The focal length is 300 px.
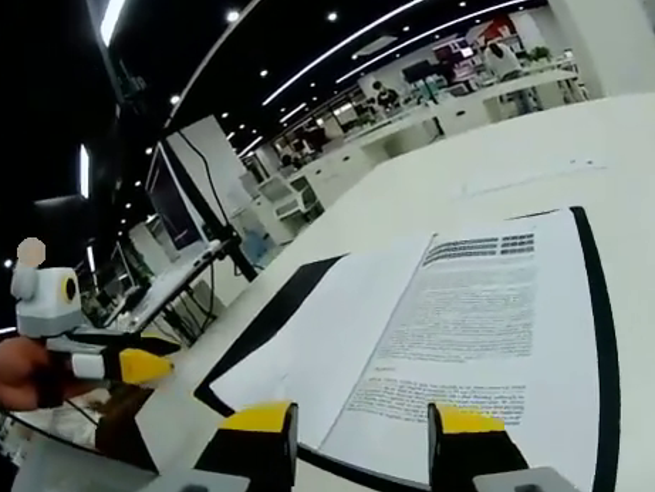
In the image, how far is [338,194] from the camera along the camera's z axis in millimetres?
2922

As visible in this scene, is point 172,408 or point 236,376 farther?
point 172,408

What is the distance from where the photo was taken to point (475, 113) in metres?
1.920

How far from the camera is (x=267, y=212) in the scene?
366.5cm

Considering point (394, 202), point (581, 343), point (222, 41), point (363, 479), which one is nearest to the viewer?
point (581, 343)

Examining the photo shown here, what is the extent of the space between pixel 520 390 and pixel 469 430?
0.318 feet

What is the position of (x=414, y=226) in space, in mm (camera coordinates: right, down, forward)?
(136, -32, 459)

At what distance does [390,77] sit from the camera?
5424 mm

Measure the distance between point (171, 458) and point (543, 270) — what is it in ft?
1.530

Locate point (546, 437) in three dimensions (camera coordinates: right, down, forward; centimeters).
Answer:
(11.4, 9.8, 10.2)

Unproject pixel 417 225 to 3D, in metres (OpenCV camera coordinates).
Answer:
(0.141, -0.034, 0.462)

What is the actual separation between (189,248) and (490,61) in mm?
4608

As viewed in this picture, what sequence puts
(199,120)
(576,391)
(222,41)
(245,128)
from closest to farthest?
1. (576,391)
2. (222,41)
3. (199,120)
4. (245,128)

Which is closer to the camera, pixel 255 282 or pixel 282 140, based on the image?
pixel 255 282

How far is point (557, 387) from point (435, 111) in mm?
2503

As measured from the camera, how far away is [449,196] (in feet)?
1.614

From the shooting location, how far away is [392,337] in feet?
0.834

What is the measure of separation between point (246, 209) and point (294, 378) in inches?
167.16

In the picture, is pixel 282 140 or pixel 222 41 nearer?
pixel 222 41

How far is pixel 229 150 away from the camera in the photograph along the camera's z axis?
474.7 cm

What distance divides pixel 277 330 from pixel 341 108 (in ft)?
19.148

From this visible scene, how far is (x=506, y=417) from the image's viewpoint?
0.129 metres

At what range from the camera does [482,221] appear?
357 mm
